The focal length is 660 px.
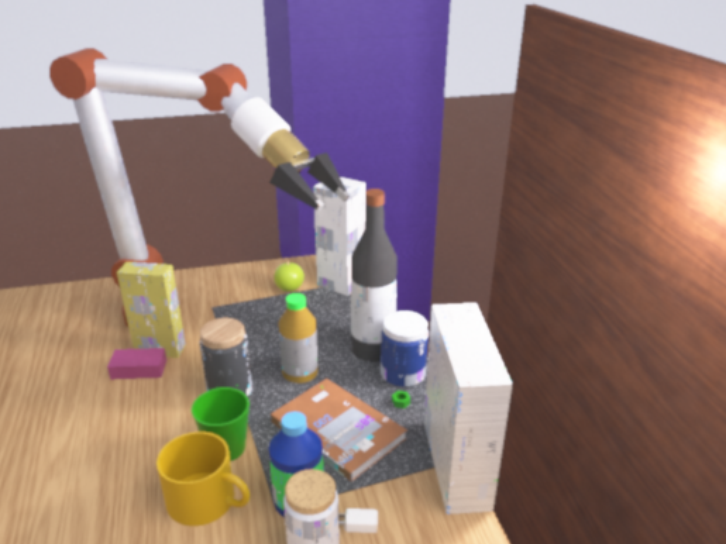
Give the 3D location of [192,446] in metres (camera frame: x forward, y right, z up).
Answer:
(0.891, -0.234, -0.238)

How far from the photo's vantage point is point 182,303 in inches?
51.72

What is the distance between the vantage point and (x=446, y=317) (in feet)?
2.886

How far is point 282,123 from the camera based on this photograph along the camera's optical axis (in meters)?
1.061

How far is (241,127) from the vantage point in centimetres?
106.3

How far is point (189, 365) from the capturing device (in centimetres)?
113.8

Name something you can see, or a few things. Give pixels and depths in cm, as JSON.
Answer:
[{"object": "mug", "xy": [195, 465], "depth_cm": 90.9}, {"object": "bottle", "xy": [298, 341], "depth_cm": 105.3}, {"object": "block", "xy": [137, 364], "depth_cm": 109.8}, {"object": "box", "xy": [465, 408], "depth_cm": 77.2}]

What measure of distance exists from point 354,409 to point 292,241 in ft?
5.493

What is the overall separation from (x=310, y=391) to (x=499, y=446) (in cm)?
35.0

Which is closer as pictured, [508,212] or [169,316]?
[169,316]

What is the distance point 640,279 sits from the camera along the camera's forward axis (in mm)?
1074

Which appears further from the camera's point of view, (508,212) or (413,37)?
(413,37)

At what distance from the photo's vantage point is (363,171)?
7.564 ft

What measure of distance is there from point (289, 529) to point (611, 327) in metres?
0.691

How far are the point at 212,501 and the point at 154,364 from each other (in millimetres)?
338

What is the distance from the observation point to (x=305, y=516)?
0.746m

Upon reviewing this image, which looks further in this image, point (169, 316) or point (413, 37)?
point (413, 37)

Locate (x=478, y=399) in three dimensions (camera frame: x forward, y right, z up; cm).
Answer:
(76.8, 13.4, -14.9)
